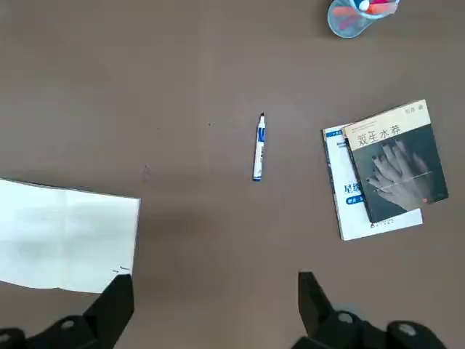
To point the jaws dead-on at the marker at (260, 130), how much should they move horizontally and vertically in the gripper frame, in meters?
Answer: right by 0.061 m, up by 0.097 m
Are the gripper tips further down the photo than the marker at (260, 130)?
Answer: yes
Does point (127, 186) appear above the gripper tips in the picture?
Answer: yes
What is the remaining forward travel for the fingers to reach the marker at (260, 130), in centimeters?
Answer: 42.4 cm
